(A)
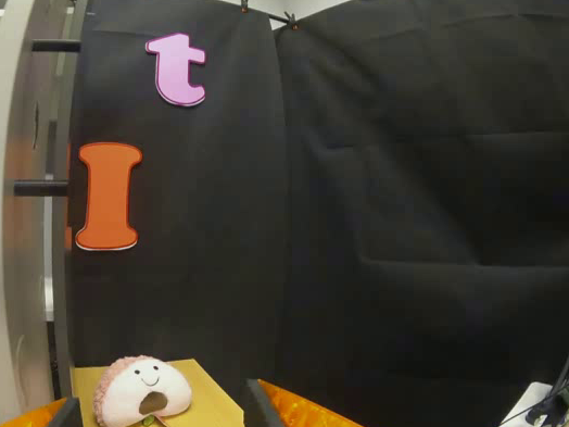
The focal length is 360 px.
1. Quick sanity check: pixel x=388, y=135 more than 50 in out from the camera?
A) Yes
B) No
B)
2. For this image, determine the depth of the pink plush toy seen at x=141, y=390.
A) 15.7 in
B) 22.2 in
B)
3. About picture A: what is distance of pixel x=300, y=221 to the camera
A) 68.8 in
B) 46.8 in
B)
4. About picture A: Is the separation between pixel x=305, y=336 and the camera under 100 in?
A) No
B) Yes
B)
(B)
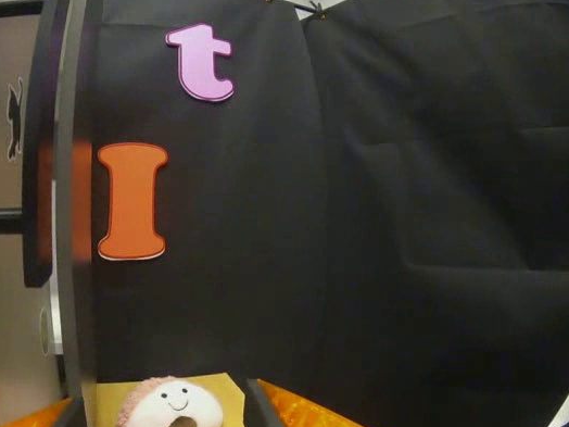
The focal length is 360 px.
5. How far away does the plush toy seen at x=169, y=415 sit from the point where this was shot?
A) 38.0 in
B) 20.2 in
B)
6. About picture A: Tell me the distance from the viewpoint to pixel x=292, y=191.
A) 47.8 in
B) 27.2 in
A)
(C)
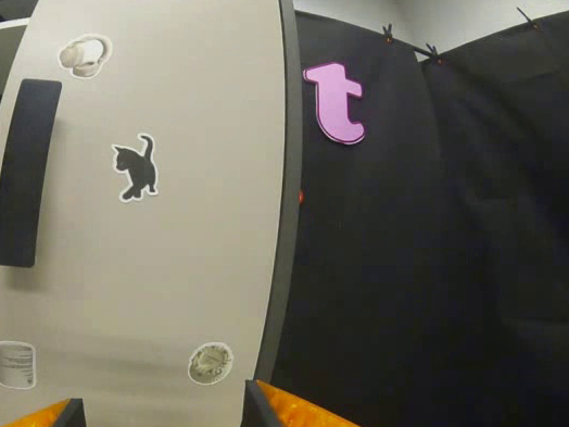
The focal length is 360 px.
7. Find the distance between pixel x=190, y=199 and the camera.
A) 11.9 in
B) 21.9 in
A)
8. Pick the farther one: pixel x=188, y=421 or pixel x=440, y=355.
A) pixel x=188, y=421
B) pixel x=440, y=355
B)
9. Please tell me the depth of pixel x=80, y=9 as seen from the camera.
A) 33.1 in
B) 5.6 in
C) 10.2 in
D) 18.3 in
C)
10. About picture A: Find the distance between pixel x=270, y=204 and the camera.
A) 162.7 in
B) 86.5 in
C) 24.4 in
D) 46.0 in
D)
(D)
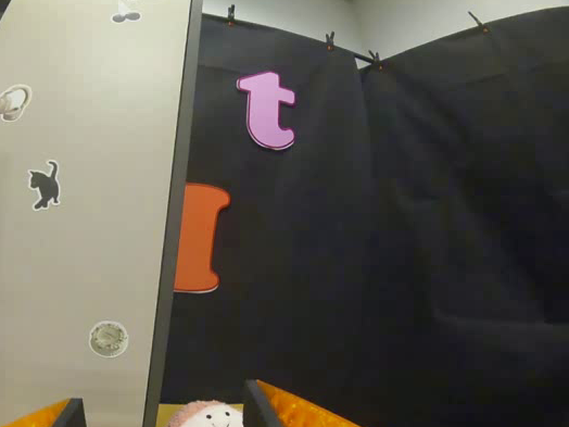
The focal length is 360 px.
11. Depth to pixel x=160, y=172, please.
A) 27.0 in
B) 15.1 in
B)
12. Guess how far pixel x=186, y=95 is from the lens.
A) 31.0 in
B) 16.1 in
B)
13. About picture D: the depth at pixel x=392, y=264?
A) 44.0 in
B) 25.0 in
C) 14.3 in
A)
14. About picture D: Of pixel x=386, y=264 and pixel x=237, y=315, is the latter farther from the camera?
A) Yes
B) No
B)
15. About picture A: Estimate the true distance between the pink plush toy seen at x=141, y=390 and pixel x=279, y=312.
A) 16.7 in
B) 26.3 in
B)
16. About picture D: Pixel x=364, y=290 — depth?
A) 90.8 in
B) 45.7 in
B)
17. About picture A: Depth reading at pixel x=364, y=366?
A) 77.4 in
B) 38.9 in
B)
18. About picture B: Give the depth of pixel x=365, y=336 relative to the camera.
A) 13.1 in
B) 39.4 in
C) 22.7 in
B)
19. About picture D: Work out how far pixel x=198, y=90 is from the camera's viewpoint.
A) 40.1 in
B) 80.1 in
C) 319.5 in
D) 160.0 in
A)
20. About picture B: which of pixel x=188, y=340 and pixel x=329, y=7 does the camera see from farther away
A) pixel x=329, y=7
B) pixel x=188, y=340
A)
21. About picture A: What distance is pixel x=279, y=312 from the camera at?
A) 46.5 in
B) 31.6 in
A)
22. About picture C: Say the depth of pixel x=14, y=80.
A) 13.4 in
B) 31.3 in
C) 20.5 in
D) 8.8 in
D)
